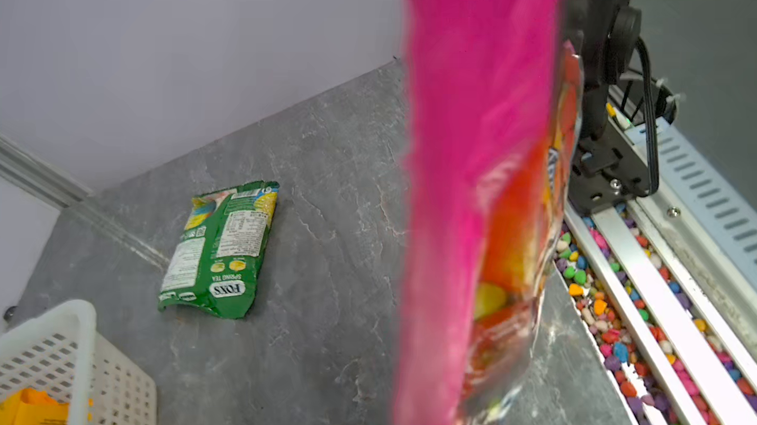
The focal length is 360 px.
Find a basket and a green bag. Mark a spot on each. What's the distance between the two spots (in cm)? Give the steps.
Basket: at (54, 356), depth ≈ 31.9 cm
Green bag: at (216, 261), depth ≈ 39.8 cm
Gap in the image plane ≈ 13.0 cm
Depth gap = 39.8 - 31.9 = 7.9 cm
Straight-line distance = √(gap in the image plane² + depth gap²) = √(13.0² + 7.9²) = 15.2 cm
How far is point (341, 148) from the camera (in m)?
0.479
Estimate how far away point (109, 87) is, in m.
0.524
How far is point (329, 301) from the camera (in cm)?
36.4
